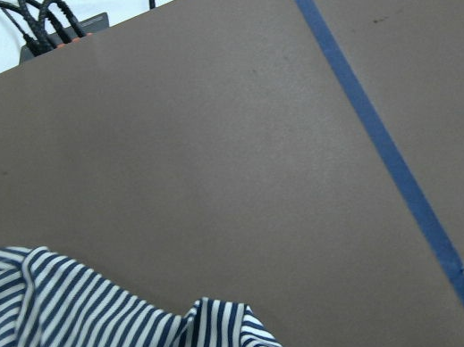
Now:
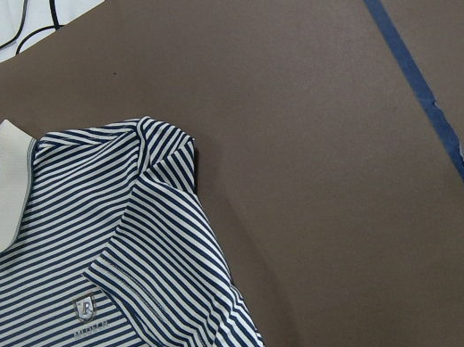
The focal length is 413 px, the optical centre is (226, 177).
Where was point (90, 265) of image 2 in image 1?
out of view
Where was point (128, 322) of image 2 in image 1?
out of view
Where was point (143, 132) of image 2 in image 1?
[32, 274]
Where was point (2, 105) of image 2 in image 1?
out of view
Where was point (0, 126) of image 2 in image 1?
out of view
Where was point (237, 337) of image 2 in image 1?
out of view
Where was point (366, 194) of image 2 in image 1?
out of view
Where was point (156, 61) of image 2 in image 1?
[66, 162]
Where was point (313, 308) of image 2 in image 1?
out of view
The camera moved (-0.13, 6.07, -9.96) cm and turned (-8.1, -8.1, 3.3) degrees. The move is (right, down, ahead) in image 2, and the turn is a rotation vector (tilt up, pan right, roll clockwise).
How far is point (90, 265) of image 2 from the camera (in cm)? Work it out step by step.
Match in image 1: out of view, so can't triangulate
Depth by eye ≈ 32.6 cm
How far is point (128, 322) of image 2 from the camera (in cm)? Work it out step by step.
Match in image 1: out of view, so can't triangulate
Depth by eye ≈ 31.9 cm
